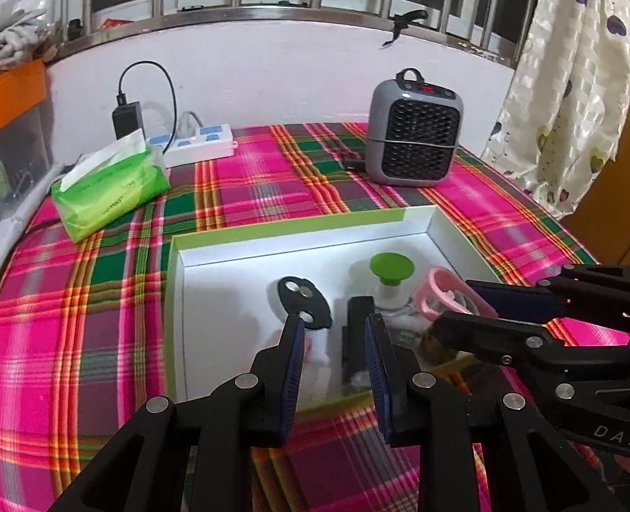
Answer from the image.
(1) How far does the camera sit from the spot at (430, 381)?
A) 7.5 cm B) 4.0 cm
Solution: A
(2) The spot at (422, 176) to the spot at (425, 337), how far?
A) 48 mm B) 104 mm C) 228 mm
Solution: C
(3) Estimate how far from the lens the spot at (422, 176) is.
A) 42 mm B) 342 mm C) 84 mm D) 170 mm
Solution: B
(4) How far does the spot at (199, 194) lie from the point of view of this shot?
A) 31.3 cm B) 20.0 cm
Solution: A
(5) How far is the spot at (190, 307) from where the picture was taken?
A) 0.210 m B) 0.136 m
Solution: A
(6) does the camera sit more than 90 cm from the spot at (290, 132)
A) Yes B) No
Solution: B
